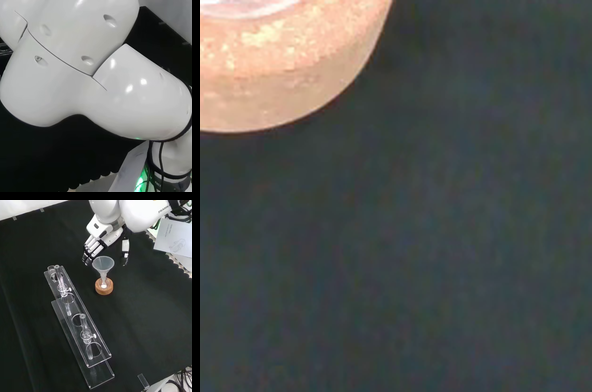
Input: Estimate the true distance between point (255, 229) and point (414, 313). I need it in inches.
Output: 1.6 inches.
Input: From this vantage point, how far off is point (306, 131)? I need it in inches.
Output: 10.4 inches.
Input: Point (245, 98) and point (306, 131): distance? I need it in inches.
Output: 0.9 inches.
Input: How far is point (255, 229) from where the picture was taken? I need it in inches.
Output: 10.0 inches.
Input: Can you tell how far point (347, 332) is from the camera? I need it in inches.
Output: 9.9 inches.
